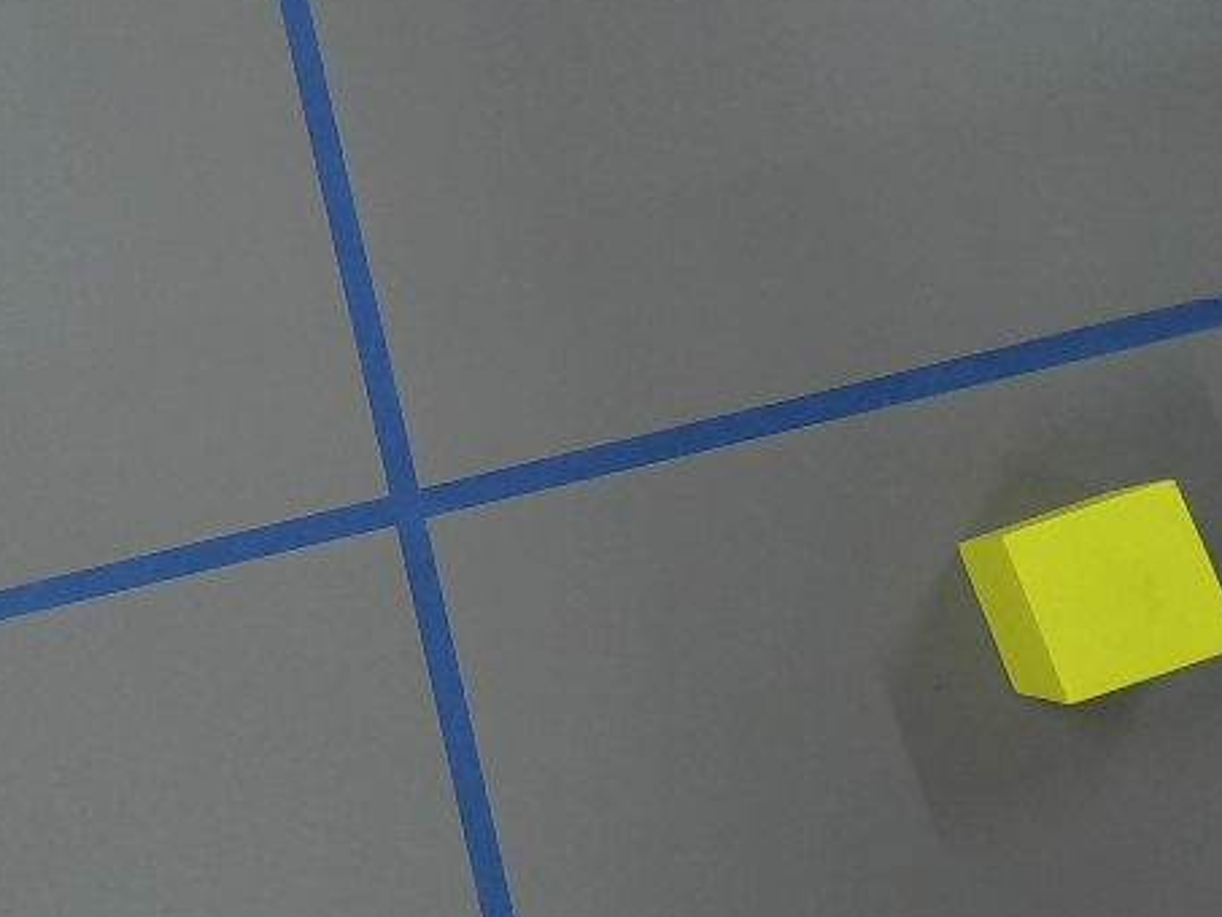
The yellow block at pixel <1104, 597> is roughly 6 centimeters across.
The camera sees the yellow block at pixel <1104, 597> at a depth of 35 centimeters.
